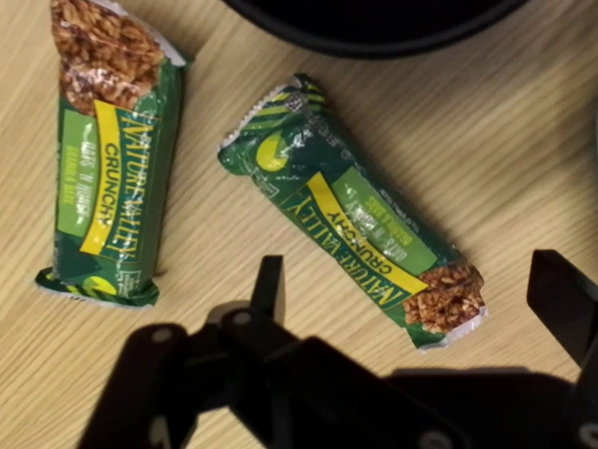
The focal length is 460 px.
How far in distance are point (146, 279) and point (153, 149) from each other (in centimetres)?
6.8

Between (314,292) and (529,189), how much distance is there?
0.356ft

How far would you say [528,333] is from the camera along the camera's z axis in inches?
8.67

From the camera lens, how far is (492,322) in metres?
0.220

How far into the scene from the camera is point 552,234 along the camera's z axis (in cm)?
19.9

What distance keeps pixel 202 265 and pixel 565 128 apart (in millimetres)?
173

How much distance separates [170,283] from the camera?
234 millimetres

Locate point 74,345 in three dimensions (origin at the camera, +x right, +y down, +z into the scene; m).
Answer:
(-0.123, 0.067, 0.258)

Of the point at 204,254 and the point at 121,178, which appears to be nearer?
the point at 121,178

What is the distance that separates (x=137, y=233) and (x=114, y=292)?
0.112 ft

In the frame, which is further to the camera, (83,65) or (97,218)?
(97,218)

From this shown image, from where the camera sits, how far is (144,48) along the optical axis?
17.4 cm

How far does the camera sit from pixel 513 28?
168 millimetres

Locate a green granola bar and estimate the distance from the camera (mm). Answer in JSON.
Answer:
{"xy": [349, 219], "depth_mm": 182}

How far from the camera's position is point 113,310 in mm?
246

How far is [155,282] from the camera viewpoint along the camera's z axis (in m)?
0.235

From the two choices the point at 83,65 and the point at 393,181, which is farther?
the point at 393,181

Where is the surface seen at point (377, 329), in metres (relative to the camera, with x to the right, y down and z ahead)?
(0.040, 0.053, 0.231)
